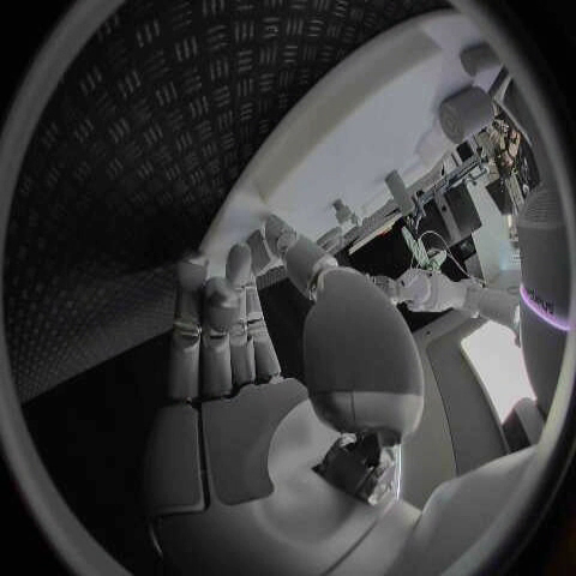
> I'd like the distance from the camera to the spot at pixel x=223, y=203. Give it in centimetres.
about 8.5 centimetres
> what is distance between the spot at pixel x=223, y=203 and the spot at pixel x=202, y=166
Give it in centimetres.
about 2.6 centimetres
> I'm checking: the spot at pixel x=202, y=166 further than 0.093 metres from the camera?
no
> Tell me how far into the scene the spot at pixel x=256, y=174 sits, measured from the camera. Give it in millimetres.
about 72 millimetres
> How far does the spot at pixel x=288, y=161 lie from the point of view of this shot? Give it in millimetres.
about 65 millimetres
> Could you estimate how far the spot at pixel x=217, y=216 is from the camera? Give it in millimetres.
about 90 millimetres
